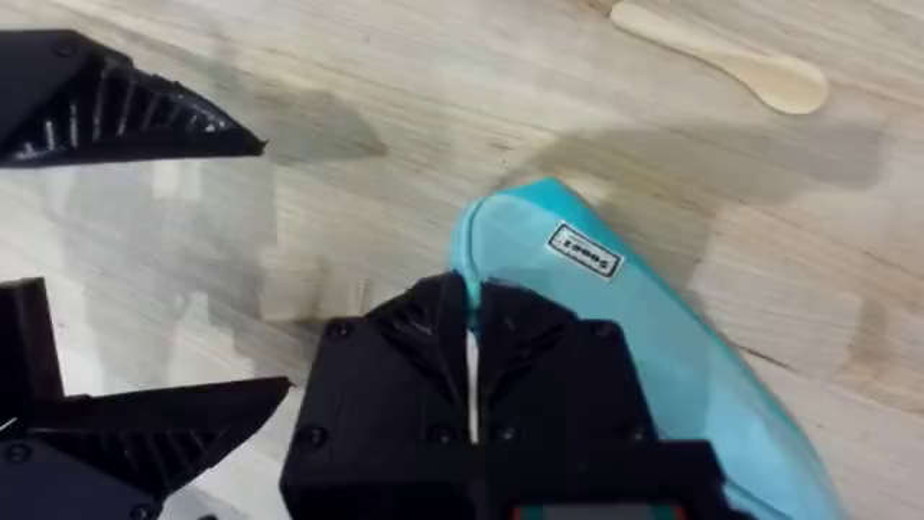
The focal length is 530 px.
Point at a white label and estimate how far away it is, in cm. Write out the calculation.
Pixel: (569, 243)
Opposite edges: (554, 233), (616, 270)
Size in the image = sqrt((616 - 554)^2 + (270 - 233)^2) = 72 px
Actual size: about 3.1 cm
Depth = focal length * actual size / size in the image = 530 * 3.1 / 72 = 22.8 cm
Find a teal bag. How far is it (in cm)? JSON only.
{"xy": [534, 240], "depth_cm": 23.5}
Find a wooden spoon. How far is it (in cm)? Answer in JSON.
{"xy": [787, 81], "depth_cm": 25.6}
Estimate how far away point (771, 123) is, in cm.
26.2
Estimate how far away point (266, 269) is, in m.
0.34
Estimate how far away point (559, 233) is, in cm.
23.4
